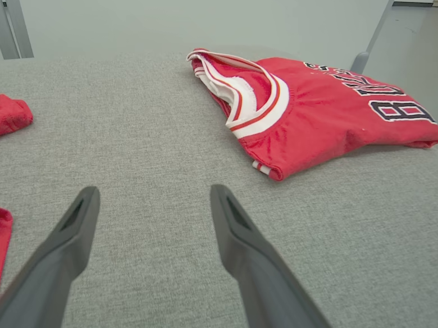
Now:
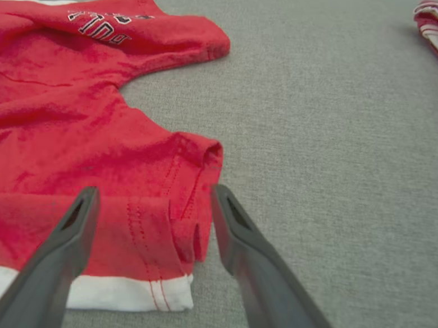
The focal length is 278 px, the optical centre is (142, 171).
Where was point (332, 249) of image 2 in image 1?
[107, 277]
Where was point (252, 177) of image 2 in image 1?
[41, 231]
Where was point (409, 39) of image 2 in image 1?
[189, 80]
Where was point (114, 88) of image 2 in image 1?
out of view
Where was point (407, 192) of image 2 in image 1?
[171, 208]
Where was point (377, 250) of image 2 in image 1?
[145, 265]
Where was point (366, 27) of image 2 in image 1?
[157, 77]
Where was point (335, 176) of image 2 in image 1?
[113, 211]
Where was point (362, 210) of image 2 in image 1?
[134, 234]
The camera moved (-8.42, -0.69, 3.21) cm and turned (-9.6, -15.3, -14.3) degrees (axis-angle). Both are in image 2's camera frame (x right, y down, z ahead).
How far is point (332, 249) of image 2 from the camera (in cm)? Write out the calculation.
Match in image 1: (107, 277)
Lens distortion: small
With the camera's turn undone = (107, 277) rotated by (9.6, 15.3, 14.3) degrees = (163, 224)
Disparity in x = 163 - 332 = -169 px
Pixels from centre = 163 - 142 = 21 px
Depth = (focal length * move right - pixels from centre * move ahead) / disparity = (278 * (-8.42) - 21 * 3.21) / (-169) = (-2340.76 - 67.41) / (-169) = -2408.17 / (-169) = 14.2 cm
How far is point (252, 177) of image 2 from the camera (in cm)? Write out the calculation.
Match in image 1: (41, 231)
Lens distortion: small
With the camera's turn undone = (41, 231) rotated by (9.6, 15.3, 14.3) degrees = (115, 166)
Disparity in x = 115 - 252 = -137 px
Pixels from centre = 115 - 142 = -27 px
Depth = (focal length * move right - pixels from centre * move ahead) / disparity = (278 * (-8.42) - (-27) * 3.21) / (-137) = (-2340.76 - (-86.67)) / (-137) = -2254.09 / (-137) = 16.5 cm
